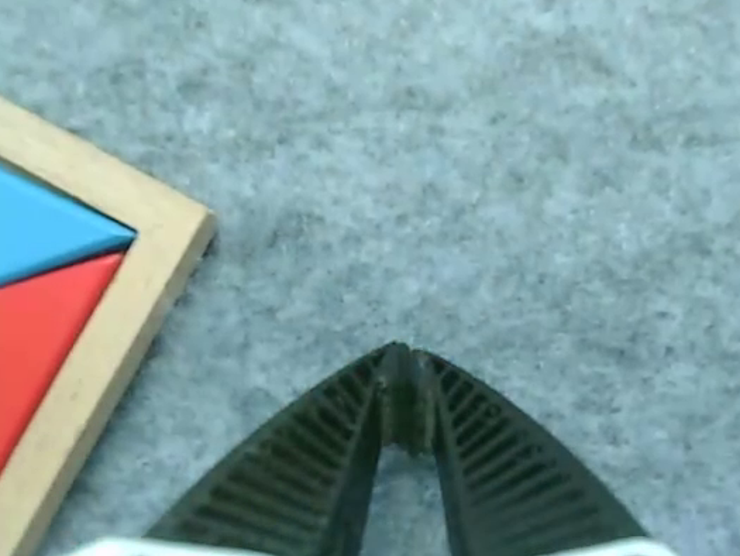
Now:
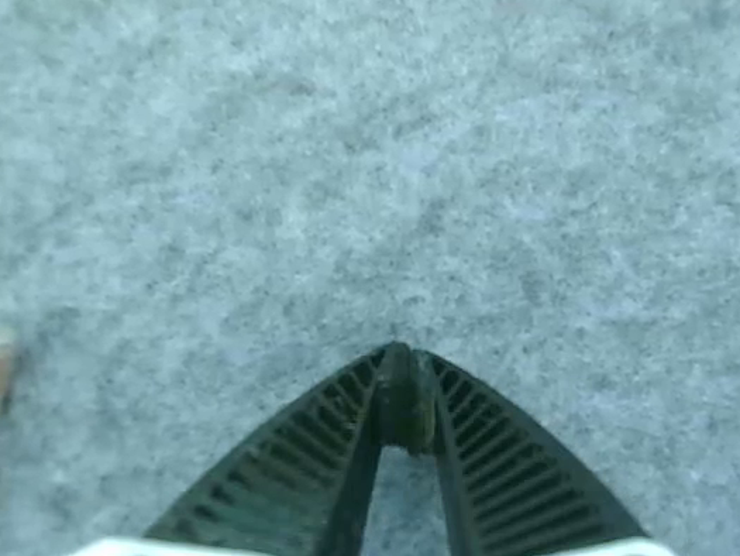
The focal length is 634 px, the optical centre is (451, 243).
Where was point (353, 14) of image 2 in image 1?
[673, 8]
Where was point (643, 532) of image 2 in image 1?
on the gripper
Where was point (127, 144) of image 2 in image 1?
[411, 67]
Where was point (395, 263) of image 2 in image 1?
[653, 271]
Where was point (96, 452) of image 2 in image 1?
[302, 365]
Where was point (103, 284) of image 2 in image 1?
[352, 200]
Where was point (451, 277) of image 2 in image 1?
[706, 303]
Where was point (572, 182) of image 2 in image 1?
out of view
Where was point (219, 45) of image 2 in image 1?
out of view
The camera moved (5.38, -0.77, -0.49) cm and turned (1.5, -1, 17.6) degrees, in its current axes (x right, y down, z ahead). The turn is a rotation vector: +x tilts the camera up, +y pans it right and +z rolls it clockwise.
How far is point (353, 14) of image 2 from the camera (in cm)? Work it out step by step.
Same point in image 1: (673, 8)
Lens distortion: small
Without the rotation = (673, 8) rotated by (-1.5, 1, -17.6) degrees = (604, -32)
Disparity in x = 604 - 353 = 251 px
Pixels from centre = 604 - 451 = 153 px
Depth = (focal length × move right - pixels from centre × move ahead) / disparity = (634 × 5.38 - 153 × (-0.49)) / 251 = (3410.92 - (-74.97)) / 251 = 3485.89 / 251 = 13.9 cm
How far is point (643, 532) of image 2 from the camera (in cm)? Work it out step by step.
Same point in image 1: it moves with the camera, so can't triangulate
Depth by eye ≈ 8.0 cm
